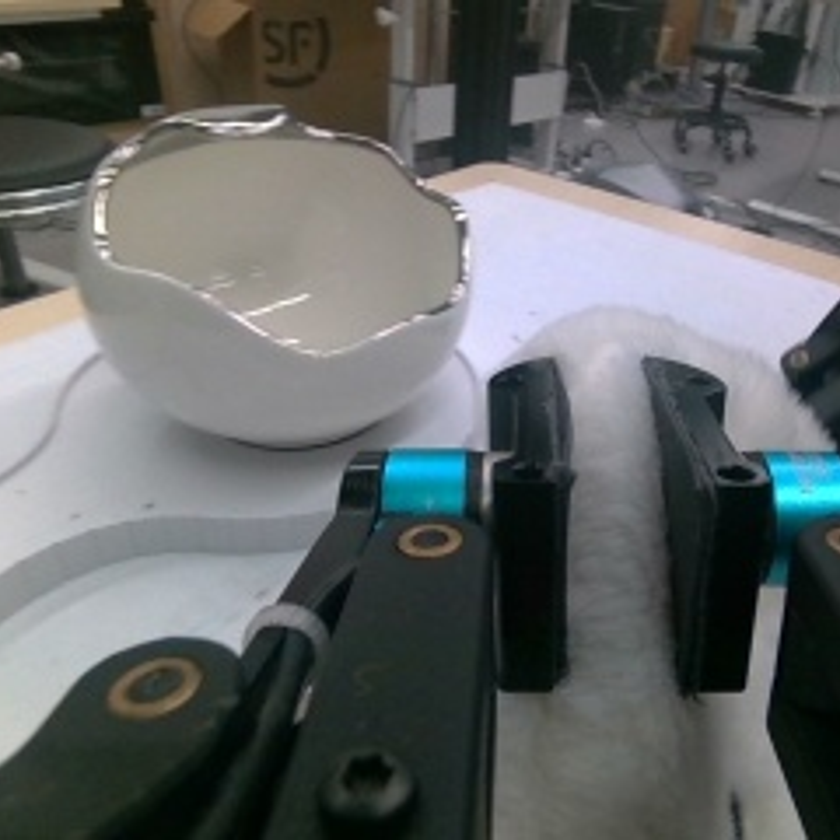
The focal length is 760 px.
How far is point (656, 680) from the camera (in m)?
0.09
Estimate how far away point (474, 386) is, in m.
0.34
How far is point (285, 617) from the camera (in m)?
0.07
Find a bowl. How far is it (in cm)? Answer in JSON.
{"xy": [271, 264], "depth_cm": 32.7}
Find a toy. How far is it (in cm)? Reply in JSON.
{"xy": [614, 736], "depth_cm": 8.6}
